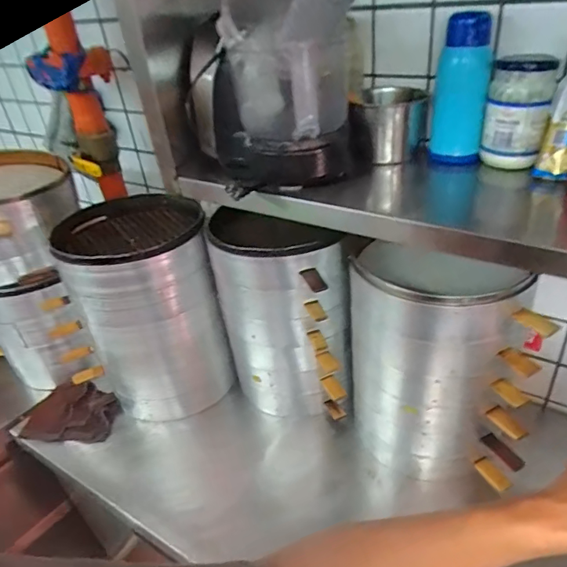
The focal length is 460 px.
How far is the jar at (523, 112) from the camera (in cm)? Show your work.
Edge pixels: (528, 54), (508, 170)
Real size ≈ 16.9 cm
Size in the image = √((528 - 508)² + (170 - 54)²) = 118 px
Distance from the camera = focal length · real size / size in the image = 460 · 16.9 / 118 = 65.9 cm
